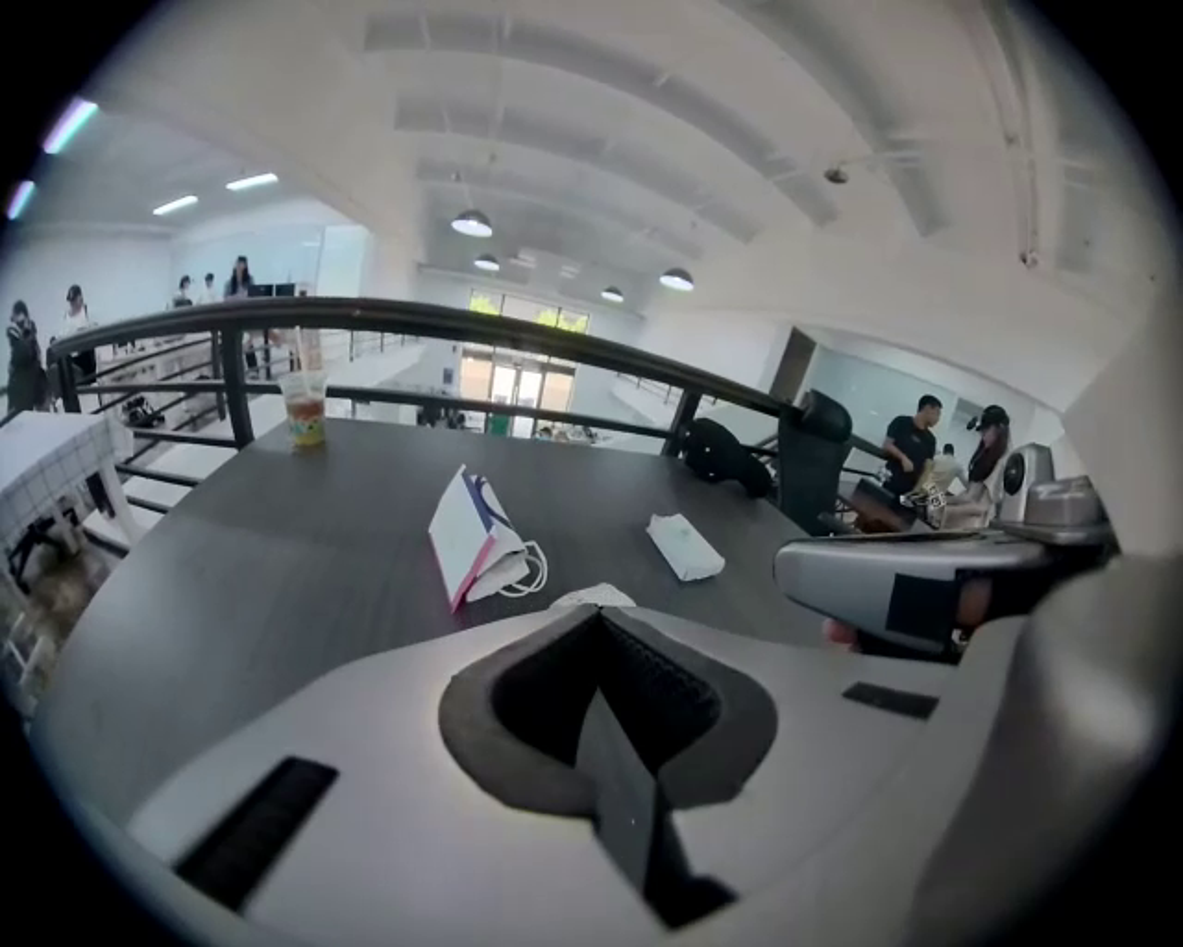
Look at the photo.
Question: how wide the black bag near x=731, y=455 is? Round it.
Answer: It measures about 12 centimetres.

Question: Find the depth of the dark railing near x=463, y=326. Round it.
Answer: I'd estimate 57 centimetres.

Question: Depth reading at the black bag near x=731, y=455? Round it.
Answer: 65 centimetres from the camera.

